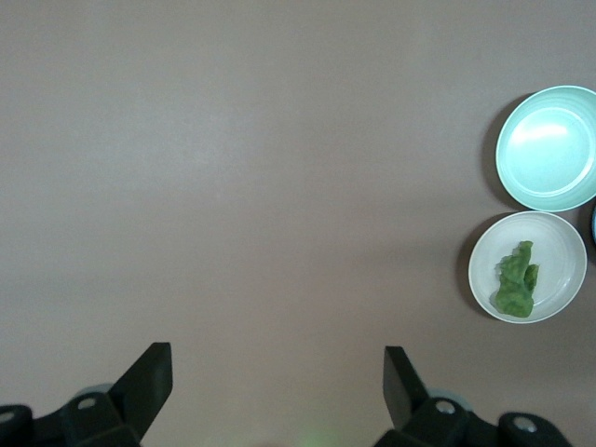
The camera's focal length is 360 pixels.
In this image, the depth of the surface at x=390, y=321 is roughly 25.7 inches.
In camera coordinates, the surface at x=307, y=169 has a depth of 24.0 inches.
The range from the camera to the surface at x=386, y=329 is 25.8 inches.
